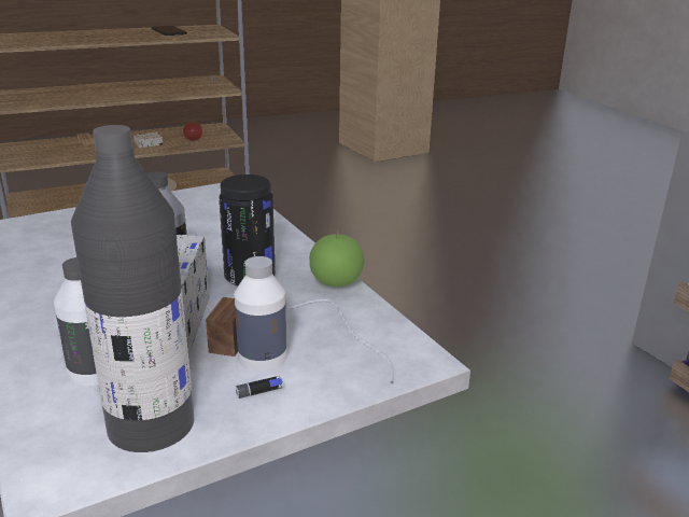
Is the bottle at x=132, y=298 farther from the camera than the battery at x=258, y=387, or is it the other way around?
That would be the battery.
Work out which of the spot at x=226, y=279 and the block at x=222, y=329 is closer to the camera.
Should be the block at x=222, y=329.
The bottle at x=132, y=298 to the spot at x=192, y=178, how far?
83.5 in
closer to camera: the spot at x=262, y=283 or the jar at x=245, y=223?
Should be the spot at x=262, y=283.
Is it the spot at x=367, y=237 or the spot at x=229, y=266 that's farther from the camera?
The spot at x=367, y=237 sits farther back.
